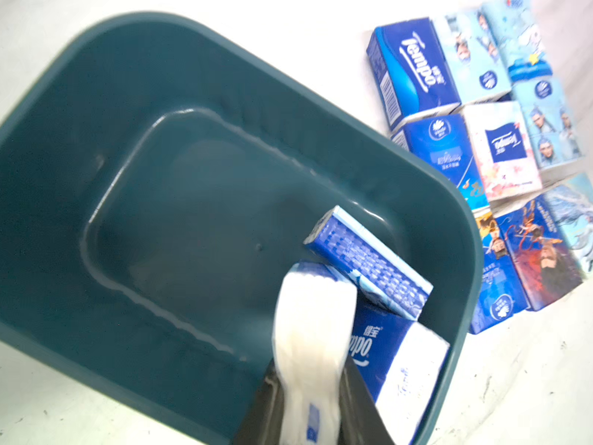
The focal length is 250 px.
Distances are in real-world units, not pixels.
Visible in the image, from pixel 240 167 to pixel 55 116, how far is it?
0.098 m

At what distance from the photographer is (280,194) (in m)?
0.186

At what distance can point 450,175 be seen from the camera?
6.94 inches

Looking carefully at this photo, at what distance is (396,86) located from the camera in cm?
18.7

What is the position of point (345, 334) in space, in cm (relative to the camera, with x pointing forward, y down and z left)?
(7.9, 3.3, -1.6)

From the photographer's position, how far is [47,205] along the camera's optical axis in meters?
0.142

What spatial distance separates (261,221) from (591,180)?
31.0 centimetres

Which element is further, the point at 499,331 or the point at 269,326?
the point at 499,331

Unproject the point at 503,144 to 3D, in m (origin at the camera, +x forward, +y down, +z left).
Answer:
(0.184, -0.055, -0.156)

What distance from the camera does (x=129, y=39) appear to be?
0.447 ft

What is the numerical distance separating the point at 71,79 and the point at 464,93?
0.807ft

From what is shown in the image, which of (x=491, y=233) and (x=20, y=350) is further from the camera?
(x=491, y=233)

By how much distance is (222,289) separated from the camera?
0.563 feet

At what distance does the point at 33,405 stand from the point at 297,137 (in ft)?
0.737

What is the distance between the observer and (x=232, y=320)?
17.0cm

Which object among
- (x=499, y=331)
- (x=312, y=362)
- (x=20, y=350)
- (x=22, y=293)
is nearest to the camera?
(x=312, y=362)

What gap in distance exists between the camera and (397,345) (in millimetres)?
116
